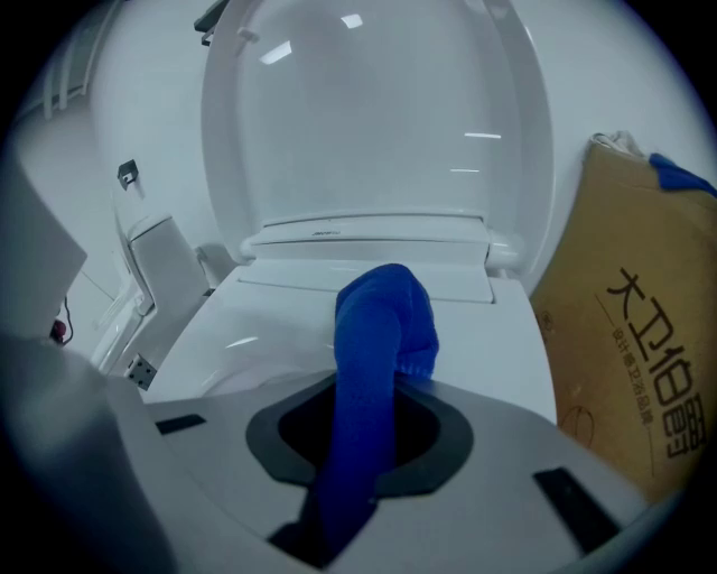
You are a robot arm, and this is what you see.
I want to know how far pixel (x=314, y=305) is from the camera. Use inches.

~6.2 in

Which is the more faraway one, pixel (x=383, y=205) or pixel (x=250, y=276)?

pixel (x=250, y=276)

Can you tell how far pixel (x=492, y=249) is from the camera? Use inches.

~5.2 in

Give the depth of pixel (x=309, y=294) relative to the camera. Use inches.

~6.6 in

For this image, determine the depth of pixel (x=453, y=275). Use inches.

~5.7 in

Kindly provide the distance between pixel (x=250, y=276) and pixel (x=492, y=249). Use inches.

~11.2 in

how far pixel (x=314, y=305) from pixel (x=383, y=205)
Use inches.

~5.1 in

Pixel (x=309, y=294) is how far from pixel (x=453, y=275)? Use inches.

~5.5 in

